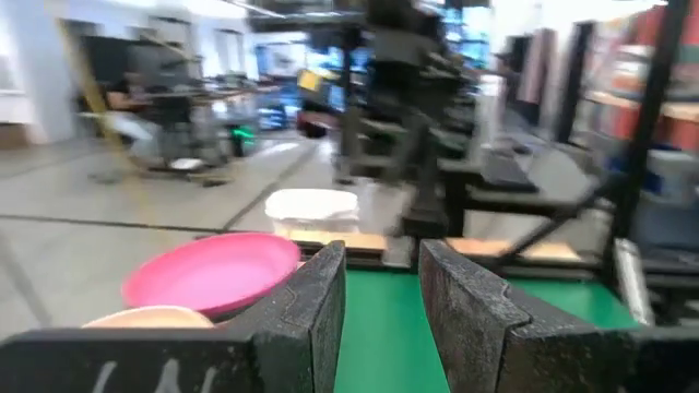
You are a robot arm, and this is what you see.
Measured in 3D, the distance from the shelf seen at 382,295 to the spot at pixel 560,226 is 379 millimeters.
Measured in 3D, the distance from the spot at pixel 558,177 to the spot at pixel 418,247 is 672 millimeters.
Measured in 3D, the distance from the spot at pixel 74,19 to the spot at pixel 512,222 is 5888 millimeters.
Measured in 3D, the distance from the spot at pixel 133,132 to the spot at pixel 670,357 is 4555 millimeters.
